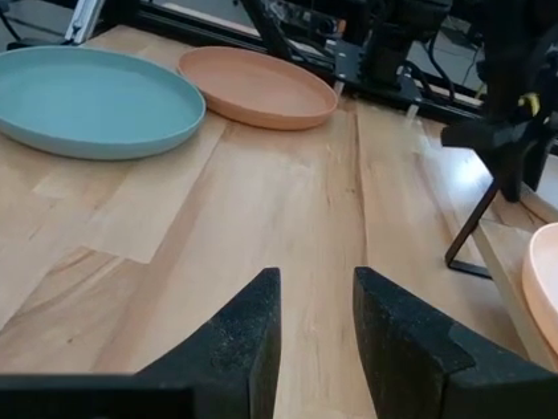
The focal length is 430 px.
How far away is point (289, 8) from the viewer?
3.164 ft

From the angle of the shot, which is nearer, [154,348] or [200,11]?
[154,348]

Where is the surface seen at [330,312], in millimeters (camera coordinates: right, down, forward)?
(31, 61, 255)

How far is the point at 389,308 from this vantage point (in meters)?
0.08

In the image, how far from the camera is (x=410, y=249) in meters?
0.33

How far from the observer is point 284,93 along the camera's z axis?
1.677 ft

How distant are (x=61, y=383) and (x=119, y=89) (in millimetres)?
406

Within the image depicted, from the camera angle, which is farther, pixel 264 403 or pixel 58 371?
pixel 58 371

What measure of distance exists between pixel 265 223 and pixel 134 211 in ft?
0.29

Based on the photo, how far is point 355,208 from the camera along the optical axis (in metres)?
0.35

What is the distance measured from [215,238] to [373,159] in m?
0.22

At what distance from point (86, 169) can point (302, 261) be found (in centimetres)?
16.3

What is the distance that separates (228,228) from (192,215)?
2.6cm

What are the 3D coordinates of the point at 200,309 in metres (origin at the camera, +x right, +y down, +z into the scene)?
(-0.042, 0.054, 0.231)

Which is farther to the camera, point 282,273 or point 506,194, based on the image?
point 506,194

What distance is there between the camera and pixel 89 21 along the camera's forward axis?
1.578ft

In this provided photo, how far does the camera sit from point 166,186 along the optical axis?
1.011 feet

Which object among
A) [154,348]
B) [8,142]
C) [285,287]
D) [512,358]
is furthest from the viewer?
[8,142]

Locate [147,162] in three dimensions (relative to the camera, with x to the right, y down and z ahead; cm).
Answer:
(-10.0, -3.6, 32.6)

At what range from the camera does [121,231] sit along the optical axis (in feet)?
0.86

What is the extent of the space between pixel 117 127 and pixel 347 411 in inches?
10.68

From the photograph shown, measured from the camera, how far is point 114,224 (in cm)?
26.4

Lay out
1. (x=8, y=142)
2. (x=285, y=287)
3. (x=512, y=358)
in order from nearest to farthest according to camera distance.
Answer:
(x=512, y=358) → (x=285, y=287) → (x=8, y=142)
